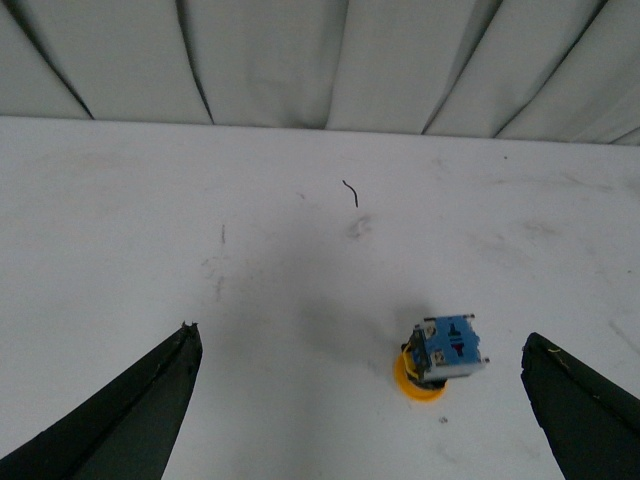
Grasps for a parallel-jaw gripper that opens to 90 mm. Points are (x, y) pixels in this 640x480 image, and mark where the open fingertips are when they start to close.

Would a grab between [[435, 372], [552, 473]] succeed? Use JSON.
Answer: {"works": false, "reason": "finger_hits_object"}

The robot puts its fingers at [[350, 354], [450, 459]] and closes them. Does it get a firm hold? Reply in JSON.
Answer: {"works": false, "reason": "misses"}

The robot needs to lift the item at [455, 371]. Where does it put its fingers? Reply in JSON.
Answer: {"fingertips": [[425, 312], [447, 407]]}

